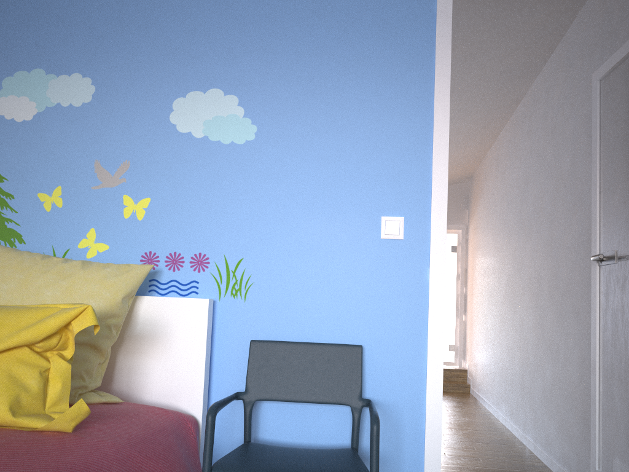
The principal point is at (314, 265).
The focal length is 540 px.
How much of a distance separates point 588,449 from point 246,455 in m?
2.46

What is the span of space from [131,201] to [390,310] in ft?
3.46

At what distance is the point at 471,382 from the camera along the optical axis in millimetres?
7448

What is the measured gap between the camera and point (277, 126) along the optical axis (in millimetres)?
2017

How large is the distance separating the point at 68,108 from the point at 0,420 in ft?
4.29

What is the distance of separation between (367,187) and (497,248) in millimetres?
4458

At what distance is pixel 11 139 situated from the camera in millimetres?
2152

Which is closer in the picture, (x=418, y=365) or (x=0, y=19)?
(x=418, y=365)

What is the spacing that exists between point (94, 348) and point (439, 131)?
54.0 inches

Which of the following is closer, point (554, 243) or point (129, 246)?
point (129, 246)

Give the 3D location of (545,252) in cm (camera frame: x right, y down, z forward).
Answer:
(179, -10, 420)

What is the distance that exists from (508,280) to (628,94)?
315cm

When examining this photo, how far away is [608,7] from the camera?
10.3 ft

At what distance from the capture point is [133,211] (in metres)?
2.06

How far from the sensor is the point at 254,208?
78.8 inches

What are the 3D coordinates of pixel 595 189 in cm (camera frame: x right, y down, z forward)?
(143, -39, 276)

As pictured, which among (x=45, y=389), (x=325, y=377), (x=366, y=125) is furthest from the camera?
(x=366, y=125)

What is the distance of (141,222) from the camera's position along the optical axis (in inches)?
80.9

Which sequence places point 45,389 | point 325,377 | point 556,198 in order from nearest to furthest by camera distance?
1. point 45,389
2. point 325,377
3. point 556,198

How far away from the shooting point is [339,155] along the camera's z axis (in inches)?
77.9

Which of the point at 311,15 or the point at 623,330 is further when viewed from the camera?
the point at 623,330

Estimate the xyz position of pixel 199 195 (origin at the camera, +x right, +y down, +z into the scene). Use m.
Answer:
(-0.43, -0.26, 2.03)

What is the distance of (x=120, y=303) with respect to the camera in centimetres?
180
